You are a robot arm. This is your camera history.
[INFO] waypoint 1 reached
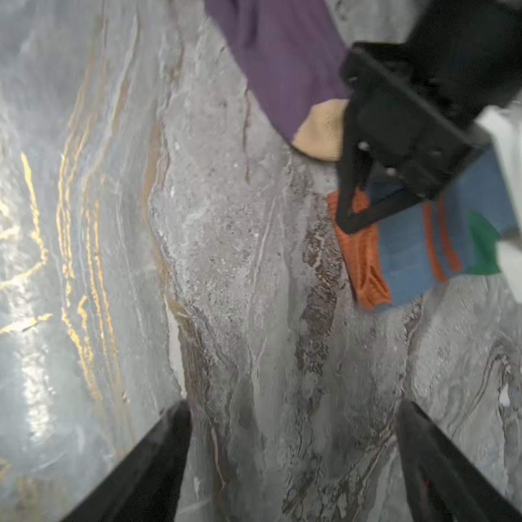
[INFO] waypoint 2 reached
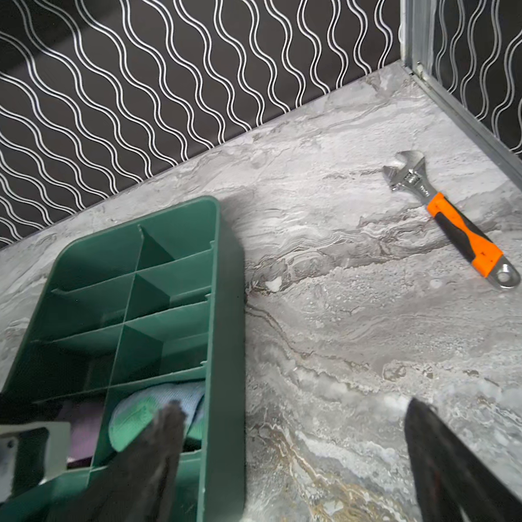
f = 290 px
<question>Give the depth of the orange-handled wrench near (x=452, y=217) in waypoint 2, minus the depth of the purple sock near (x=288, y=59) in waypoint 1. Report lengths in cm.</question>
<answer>9.6 centimeters</answer>
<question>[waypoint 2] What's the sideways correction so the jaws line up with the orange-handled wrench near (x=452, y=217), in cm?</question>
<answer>right: 16.7 centimeters</answer>
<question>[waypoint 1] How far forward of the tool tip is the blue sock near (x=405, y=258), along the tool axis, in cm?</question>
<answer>about 14.7 centimeters</answer>
